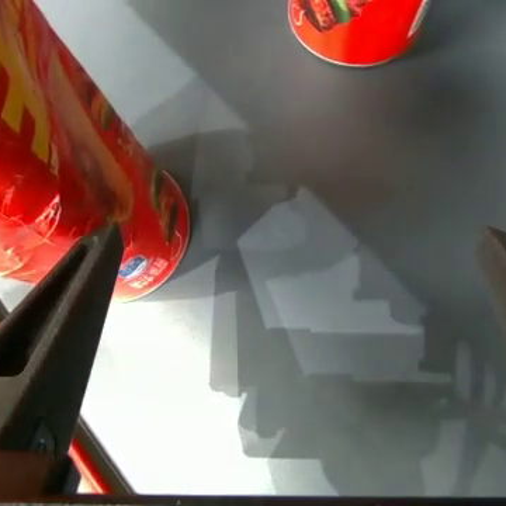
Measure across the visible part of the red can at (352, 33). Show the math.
Physical size ~ 6.1 cm
Edges: (295, 33), (416, 33)
Size in the image = 416 - 295 = 121 px
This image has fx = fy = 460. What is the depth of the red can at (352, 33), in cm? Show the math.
Depth = focal length * physical size / size in the image = 460 * 6.1 / 121 = 23.2 cm
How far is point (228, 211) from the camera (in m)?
0.23
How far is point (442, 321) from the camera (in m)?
0.21
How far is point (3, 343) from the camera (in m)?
0.08
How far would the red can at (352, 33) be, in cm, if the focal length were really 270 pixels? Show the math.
Depth = focal length * physical size / size in the image = 270 * 6.1 / 121 = 13.6 cm
